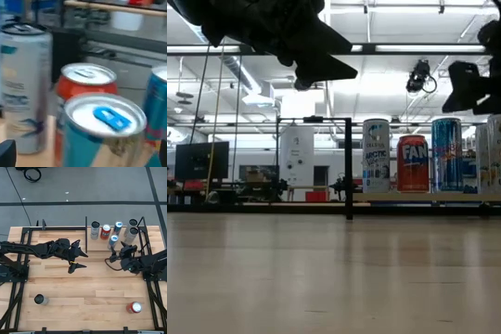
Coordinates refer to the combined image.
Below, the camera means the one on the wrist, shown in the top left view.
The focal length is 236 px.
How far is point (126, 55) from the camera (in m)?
3.031
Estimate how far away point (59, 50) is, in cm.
246.6
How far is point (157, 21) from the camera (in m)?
3.438
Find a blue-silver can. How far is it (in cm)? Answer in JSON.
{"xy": [100, 156], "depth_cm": 14.6}
